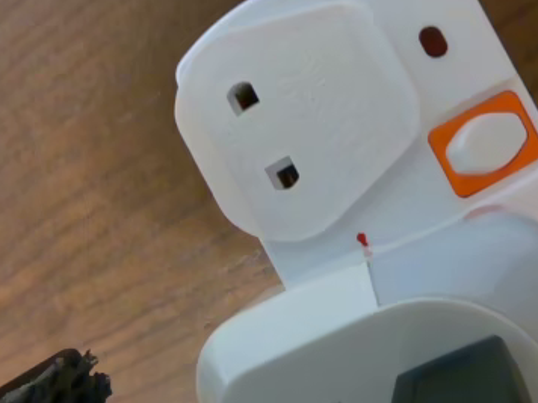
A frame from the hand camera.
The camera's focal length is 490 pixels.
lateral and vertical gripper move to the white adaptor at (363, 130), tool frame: Right by 0.9 centimetres, up by 4.2 centimetres.
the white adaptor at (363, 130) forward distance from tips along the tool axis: 2.5 centimetres.
